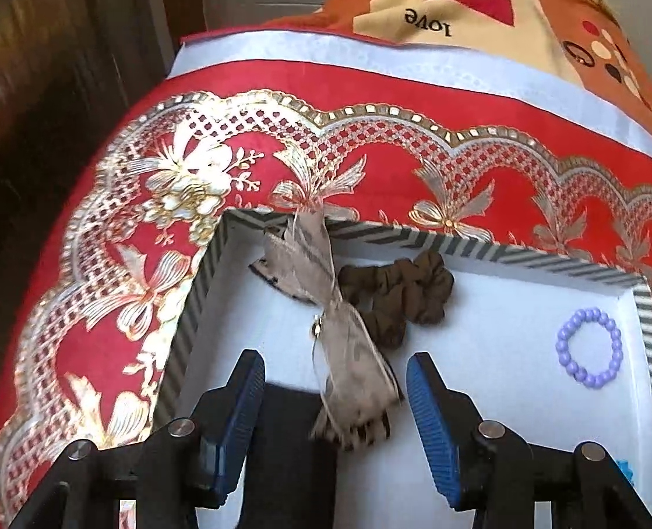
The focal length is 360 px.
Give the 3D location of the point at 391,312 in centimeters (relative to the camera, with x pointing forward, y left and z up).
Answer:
(19.9, -3.7, -2.7)

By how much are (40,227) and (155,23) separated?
36.8 centimetres

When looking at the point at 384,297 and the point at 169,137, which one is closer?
the point at 384,297

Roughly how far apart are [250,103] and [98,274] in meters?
0.184

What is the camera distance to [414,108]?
0.916ft

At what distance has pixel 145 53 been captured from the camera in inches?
18.15

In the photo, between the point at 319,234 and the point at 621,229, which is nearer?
the point at 319,234

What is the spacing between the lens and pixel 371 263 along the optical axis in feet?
0.768

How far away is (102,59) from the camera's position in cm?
37.7

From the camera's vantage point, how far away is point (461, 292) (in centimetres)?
22.8

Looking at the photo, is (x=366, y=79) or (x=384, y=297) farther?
(x=366, y=79)

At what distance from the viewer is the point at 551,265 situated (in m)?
0.215

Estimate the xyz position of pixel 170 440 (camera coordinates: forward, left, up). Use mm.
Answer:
(70, 36, -40)

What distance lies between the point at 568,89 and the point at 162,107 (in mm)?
402

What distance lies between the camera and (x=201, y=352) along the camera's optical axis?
0.188 m

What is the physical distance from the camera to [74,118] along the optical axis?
36.5cm

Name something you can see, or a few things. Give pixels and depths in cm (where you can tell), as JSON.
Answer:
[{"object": "black pouch", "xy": [280, 489], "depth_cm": 13.5}, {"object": "purple bead bracelet", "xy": [590, 355]}, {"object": "brown scrunchie", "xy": [397, 297], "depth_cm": 19.9}, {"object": "beige leopard-print ribbon hair tie", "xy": [344, 355]}]

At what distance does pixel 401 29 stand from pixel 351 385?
1.075 ft
